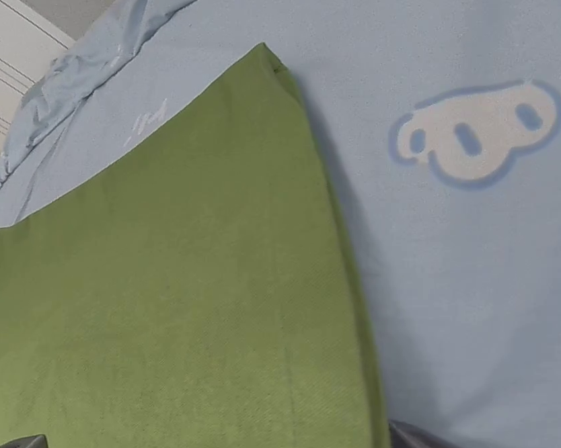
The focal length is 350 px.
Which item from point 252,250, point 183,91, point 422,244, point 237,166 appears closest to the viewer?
point 422,244

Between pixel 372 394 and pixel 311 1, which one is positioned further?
pixel 311 1

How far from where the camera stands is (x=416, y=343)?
0.267ft

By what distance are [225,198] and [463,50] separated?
0.10 meters

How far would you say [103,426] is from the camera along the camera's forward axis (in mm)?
105

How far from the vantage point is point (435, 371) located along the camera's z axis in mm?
76

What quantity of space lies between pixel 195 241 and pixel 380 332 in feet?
0.25

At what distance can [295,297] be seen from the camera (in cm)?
10.0

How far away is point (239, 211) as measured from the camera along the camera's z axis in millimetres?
128

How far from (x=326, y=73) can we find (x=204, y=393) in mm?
141

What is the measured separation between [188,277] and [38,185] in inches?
18.05

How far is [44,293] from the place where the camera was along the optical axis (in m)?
0.18

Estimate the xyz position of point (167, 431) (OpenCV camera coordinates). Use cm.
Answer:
(-3.4, 6.6, 9.5)

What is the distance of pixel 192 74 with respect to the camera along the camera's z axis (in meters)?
0.25

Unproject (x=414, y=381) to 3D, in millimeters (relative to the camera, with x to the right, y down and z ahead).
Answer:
(33, 36, 77)

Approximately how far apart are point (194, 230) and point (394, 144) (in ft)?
0.26

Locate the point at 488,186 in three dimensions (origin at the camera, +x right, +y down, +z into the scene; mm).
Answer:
(57, -11, 91)

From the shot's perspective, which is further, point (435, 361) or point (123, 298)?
point (123, 298)

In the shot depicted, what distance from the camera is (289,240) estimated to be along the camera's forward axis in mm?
112

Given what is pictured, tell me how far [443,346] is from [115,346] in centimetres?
11.3

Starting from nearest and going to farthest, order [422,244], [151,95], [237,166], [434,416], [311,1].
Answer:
[434,416] < [422,244] < [237,166] < [311,1] < [151,95]

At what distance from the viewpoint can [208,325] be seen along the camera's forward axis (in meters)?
0.11

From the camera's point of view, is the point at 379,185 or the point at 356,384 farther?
the point at 379,185
